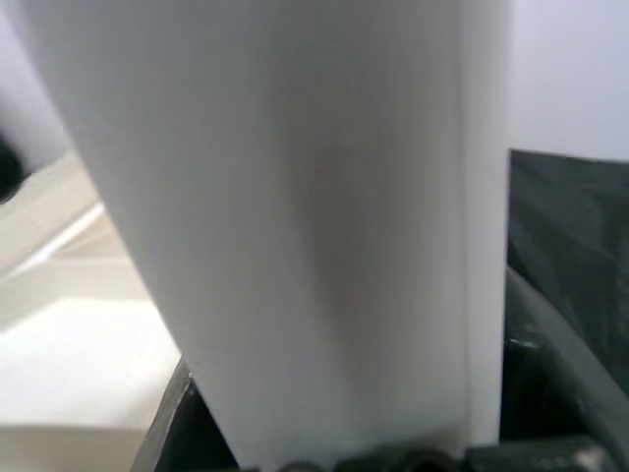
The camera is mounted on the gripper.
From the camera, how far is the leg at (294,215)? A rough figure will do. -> 2 inches
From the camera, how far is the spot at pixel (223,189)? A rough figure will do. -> 2 inches
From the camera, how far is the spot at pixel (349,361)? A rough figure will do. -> 2 inches
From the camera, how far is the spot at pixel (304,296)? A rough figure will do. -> 2 inches
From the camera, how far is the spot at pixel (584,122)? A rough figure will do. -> 16 inches
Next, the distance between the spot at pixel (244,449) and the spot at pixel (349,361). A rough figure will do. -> 1 inch
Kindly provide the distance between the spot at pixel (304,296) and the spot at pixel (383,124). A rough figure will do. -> 1 inch
